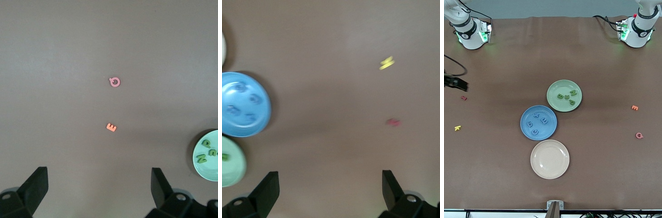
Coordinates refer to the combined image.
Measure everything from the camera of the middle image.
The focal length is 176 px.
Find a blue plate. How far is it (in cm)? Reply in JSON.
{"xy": [223, 90], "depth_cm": 52.4}
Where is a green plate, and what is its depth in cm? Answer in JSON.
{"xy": [227, 174], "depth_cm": 59.2}
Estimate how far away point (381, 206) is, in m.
0.638
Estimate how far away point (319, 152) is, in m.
0.581
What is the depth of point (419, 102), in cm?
52.7
